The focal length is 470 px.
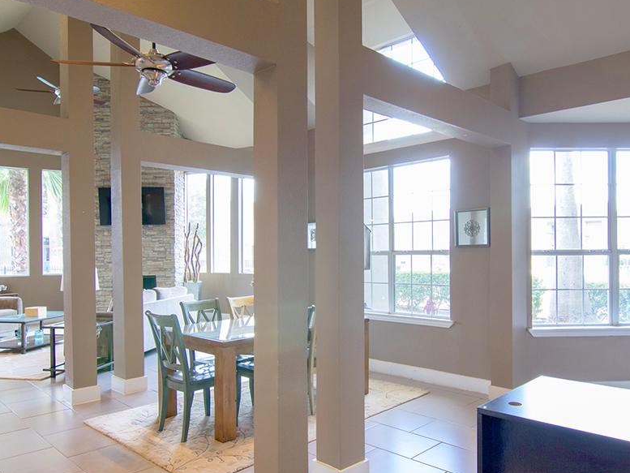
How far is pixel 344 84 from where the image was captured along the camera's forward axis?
288cm

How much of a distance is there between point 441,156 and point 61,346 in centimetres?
626

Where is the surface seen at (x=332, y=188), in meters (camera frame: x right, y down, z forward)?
(0.11, -0.29, 2.87)

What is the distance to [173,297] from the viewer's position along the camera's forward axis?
7077mm

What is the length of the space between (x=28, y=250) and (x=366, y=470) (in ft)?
30.3

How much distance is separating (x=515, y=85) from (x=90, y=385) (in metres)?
5.10

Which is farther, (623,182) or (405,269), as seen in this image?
(405,269)

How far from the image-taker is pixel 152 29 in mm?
2114

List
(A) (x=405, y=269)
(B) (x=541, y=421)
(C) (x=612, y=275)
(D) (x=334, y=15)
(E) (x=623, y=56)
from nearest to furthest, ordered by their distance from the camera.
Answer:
(B) (x=541, y=421) → (D) (x=334, y=15) → (E) (x=623, y=56) → (C) (x=612, y=275) → (A) (x=405, y=269)

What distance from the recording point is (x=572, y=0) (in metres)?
3.67

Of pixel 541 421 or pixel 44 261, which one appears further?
pixel 44 261

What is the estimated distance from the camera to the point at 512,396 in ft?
7.03

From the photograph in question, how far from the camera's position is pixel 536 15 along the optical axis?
154 inches

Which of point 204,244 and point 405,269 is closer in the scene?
point 405,269

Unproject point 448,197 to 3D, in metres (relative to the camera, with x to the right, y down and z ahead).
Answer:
(1.51, -0.43, 5.16)

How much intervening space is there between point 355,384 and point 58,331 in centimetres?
653

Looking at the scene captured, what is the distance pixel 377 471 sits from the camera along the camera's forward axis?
9.94 feet

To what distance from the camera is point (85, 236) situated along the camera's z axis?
4.80 meters

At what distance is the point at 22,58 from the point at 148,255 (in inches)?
176

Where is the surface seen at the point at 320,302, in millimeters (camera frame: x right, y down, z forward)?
(43, 412, 2898)

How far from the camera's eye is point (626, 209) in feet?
15.4

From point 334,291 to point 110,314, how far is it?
4.10 meters

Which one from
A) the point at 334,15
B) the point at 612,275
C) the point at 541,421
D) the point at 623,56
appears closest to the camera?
the point at 541,421
